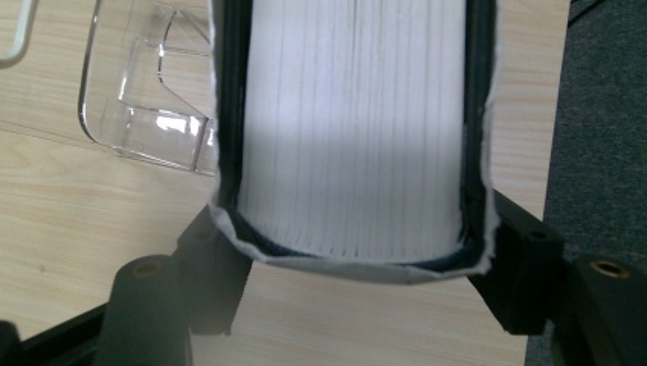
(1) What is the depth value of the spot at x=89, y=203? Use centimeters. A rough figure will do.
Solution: Around 28 centimeters
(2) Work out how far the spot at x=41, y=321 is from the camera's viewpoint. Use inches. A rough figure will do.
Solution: Around 11 inches
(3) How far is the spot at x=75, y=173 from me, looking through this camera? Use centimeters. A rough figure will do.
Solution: Around 29 centimeters
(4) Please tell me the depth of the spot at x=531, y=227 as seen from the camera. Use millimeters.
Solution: Around 73 millimeters
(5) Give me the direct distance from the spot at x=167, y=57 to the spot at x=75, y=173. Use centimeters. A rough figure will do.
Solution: Around 13 centimeters
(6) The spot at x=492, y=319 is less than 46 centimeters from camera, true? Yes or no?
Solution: Yes
